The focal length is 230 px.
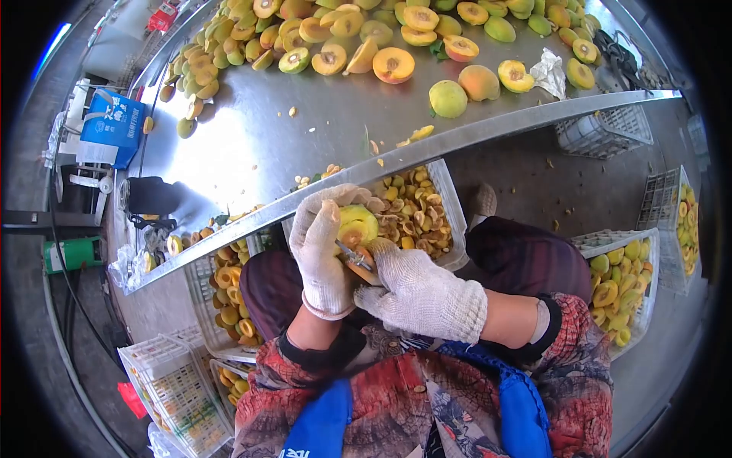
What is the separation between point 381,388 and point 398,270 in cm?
13.7

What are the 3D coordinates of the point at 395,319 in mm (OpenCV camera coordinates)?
(30, 78, 186)

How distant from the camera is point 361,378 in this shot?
223mm

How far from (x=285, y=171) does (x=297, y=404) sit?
1.111 feet

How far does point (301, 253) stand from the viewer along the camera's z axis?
0.658ft

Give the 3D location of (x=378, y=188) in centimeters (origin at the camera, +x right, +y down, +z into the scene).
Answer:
(4.2, -9.2, 55.2)

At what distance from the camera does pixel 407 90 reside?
31.5cm

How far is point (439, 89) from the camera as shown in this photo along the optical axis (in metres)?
0.272

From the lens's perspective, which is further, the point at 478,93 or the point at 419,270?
the point at 478,93

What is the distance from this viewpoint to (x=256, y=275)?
15.55 inches

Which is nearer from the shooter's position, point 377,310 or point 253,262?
point 377,310

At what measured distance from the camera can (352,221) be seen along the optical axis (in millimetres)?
214

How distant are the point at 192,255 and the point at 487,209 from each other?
72.4 cm

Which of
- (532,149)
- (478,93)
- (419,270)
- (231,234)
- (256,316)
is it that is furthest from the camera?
(532,149)

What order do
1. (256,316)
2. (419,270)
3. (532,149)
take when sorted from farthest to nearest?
1. (532,149)
2. (256,316)
3. (419,270)

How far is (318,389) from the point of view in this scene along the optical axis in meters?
0.251

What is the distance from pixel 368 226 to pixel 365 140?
0.528 ft

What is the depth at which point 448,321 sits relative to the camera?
0.168 meters

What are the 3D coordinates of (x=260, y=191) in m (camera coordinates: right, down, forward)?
(-0.172, -0.061, 0.371)

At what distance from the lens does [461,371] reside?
0.211m

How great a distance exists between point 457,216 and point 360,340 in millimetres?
274

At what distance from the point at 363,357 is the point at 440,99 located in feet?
1.301

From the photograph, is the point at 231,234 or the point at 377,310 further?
the point at 231,234
